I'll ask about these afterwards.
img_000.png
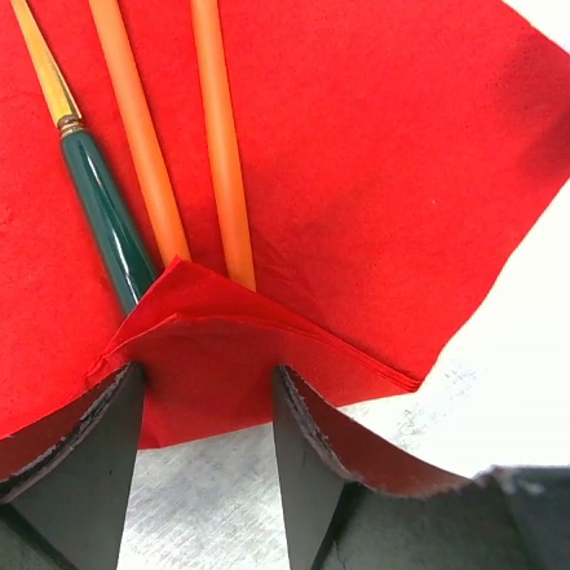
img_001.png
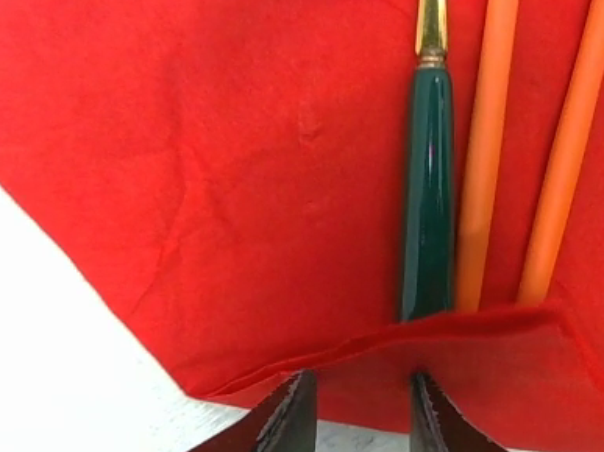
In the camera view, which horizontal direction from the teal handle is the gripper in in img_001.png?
left
